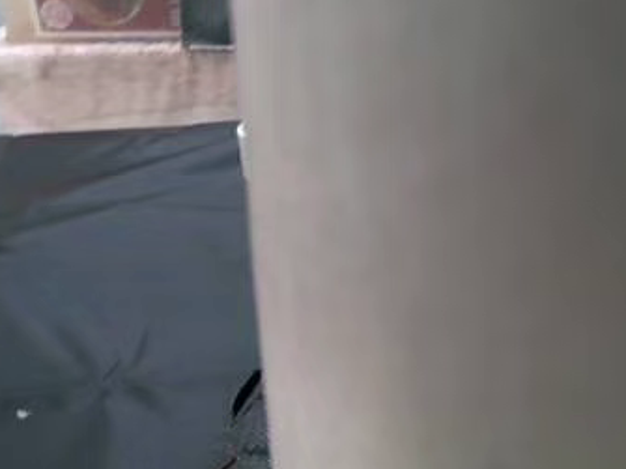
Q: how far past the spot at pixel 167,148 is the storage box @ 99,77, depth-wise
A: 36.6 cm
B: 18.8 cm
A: A
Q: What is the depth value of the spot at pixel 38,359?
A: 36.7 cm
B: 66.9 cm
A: A
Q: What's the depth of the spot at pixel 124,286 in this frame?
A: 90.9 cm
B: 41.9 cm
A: B
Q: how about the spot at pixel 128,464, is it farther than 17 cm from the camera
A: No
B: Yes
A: B
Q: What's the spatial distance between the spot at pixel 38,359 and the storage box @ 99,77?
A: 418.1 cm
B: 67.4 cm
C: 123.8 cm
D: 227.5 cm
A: B
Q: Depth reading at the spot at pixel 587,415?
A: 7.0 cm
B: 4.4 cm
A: B
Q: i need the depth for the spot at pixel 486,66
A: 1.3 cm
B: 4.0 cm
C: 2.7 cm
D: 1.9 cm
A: B
